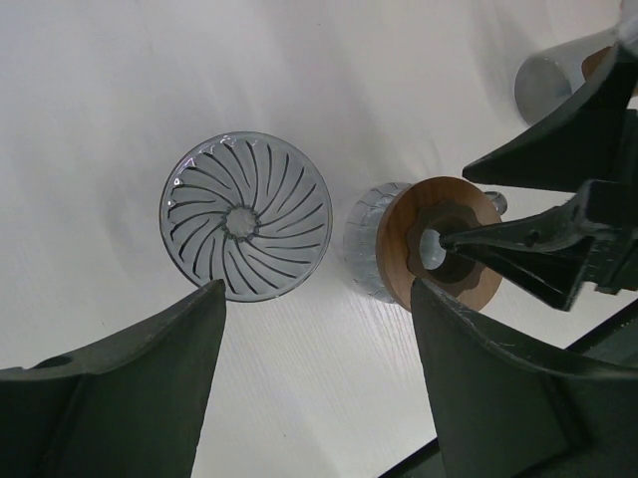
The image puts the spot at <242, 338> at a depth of 32.4 cm.
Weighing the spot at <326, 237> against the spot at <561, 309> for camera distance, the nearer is the spot at <561, 309>.
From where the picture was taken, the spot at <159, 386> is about 8.9 cm away.
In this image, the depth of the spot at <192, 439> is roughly 11.2 cm.
